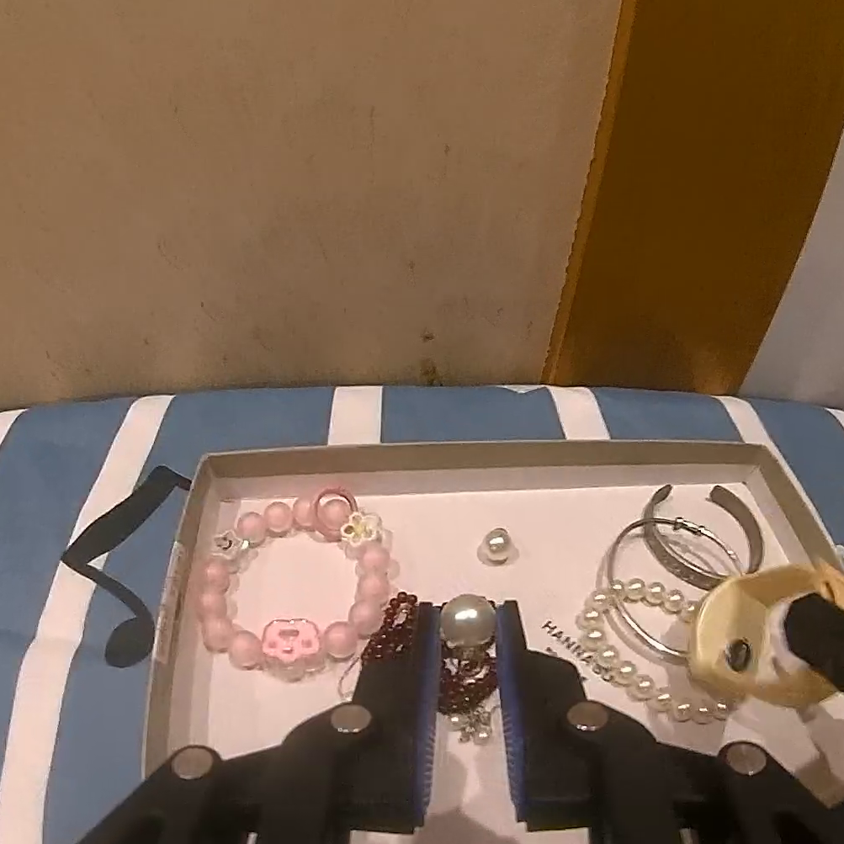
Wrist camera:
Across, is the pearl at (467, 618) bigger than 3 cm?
nope

